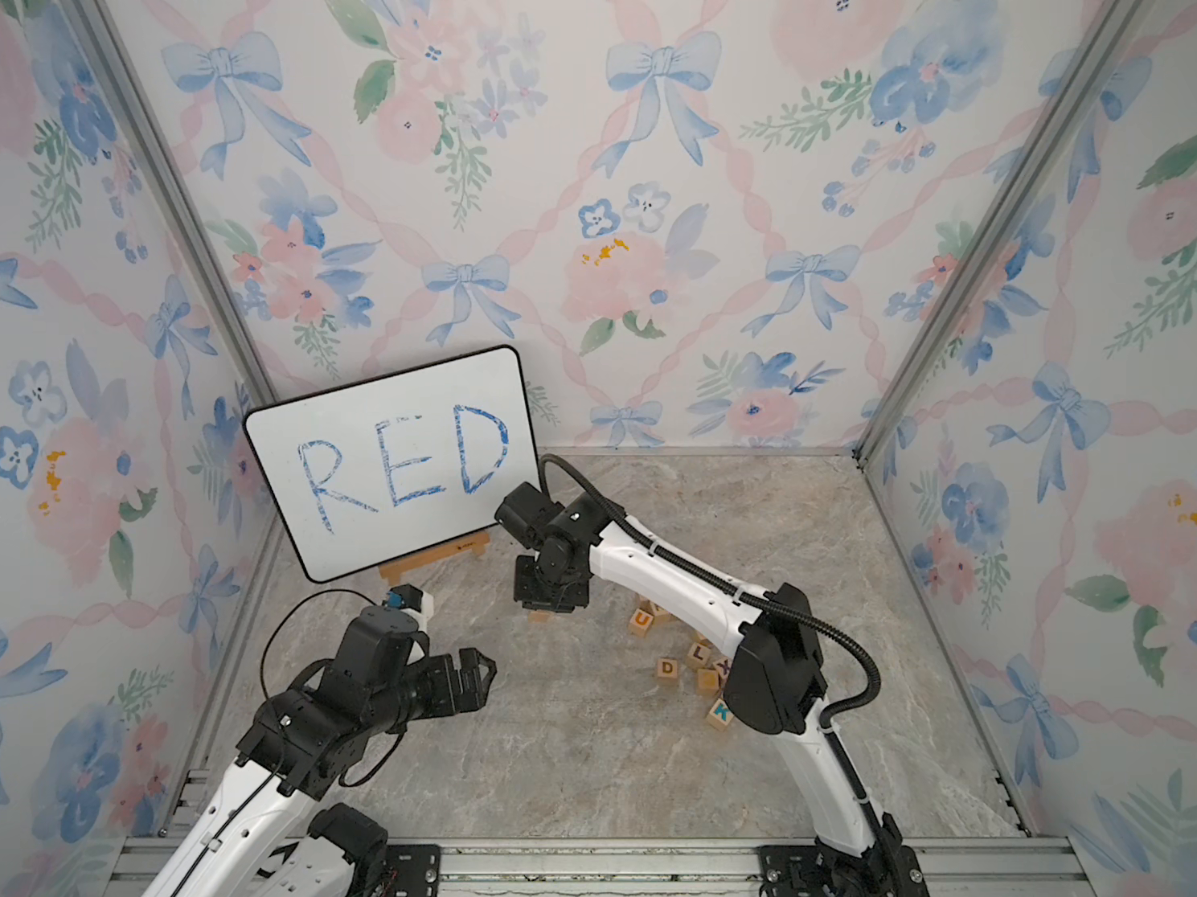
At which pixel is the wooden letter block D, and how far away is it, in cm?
(666, 666), 91.5 cm
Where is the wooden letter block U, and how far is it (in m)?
(640, 623), 0.964 m
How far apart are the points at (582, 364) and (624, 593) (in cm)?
42.9
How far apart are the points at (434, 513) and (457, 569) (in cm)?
13.0
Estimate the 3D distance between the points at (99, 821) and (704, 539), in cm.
97.4
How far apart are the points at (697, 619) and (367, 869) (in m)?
0.452
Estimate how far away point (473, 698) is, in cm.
64.9
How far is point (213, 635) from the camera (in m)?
1.001
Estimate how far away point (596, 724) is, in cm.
88.5
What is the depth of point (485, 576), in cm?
104.7
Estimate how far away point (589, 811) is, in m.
0.814
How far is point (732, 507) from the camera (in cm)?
115.2
